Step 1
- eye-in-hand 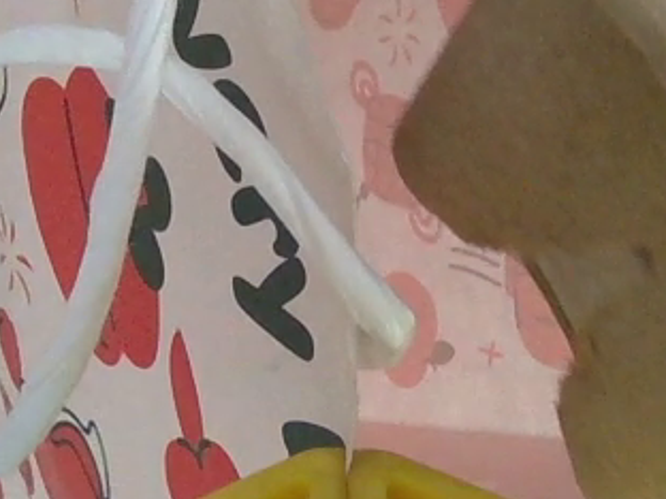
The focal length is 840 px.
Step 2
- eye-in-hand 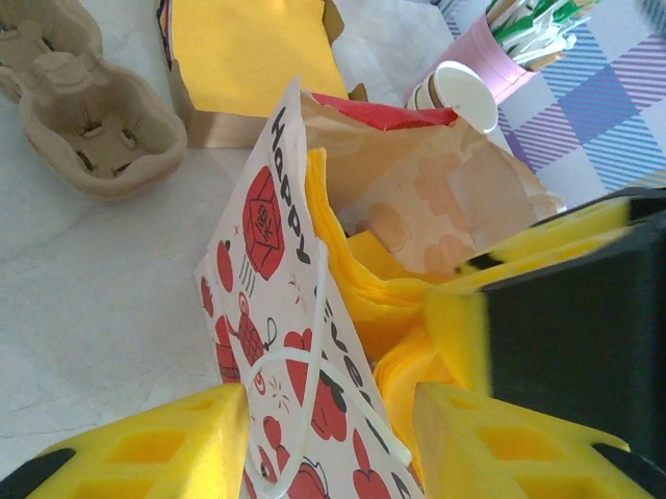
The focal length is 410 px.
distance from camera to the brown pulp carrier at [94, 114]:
0.351 metres.
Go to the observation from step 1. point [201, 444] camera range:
0.131 metres.
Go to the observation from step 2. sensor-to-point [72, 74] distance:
0.322 metres.
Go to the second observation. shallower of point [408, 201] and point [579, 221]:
Point [579, 221].
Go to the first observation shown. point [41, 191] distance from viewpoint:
0.170 metres.
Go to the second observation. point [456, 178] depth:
0.242 metres.
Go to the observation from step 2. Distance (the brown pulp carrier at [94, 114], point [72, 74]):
0.037 metres.
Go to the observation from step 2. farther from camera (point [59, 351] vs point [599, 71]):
Point [599, 71].
